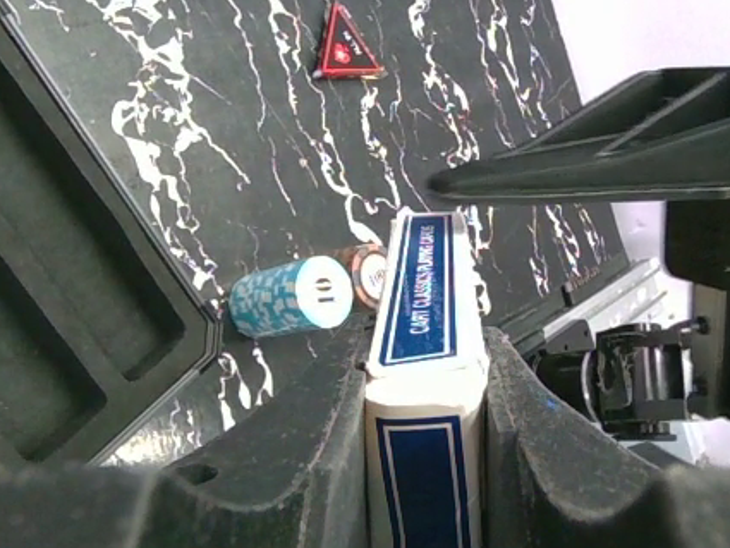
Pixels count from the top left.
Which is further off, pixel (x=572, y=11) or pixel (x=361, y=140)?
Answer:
pixel (x=572, y=11)
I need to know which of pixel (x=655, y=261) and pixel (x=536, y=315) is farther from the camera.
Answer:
pixel (x=655, y=261)
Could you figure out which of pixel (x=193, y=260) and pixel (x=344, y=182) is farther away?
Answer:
pixel (x=344, y=182)
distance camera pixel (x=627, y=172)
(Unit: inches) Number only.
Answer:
6.1
